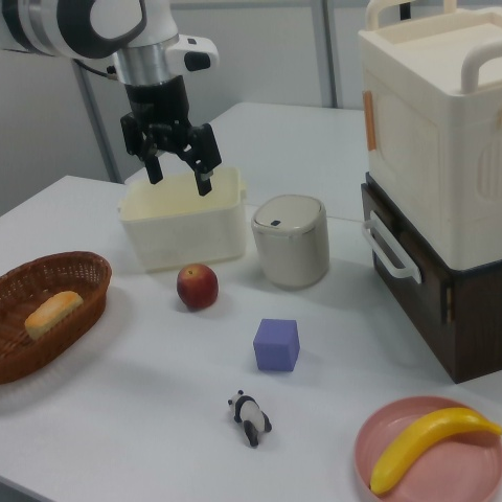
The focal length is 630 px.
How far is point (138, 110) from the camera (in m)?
0.82
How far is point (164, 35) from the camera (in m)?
0.77
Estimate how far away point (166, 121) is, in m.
0.82
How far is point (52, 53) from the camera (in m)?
0.71
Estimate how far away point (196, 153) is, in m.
0.86
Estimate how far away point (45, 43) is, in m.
0.69
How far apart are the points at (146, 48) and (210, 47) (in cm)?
8.2
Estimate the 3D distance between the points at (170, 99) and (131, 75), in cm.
5.7
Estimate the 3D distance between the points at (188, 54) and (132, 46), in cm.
6.8
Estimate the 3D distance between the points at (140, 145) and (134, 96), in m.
0.12
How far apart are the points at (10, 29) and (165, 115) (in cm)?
19.8
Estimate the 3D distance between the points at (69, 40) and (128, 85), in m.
0.16
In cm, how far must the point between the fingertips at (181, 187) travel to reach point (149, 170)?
5.3
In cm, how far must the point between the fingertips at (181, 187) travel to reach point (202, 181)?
5.6
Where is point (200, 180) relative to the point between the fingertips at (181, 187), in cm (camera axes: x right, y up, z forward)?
3.5, 0.6, -4.4
